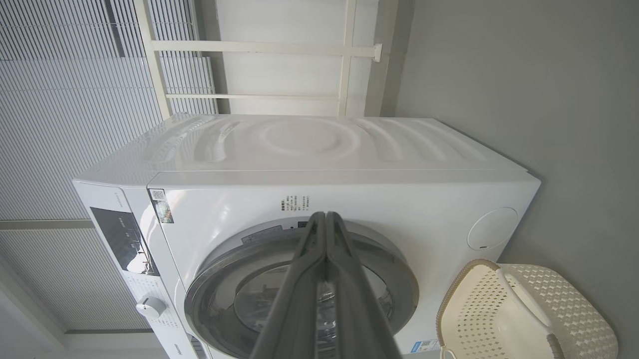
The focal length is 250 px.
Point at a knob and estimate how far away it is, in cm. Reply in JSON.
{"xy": [150, 307], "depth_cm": 54.1}
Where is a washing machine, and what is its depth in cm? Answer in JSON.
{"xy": [202, 198], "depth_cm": 40.8}
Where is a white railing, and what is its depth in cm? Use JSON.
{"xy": [347, 50], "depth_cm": 111.8}
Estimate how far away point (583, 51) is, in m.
0.382
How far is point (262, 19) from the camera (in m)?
1.094
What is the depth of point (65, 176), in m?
1.488
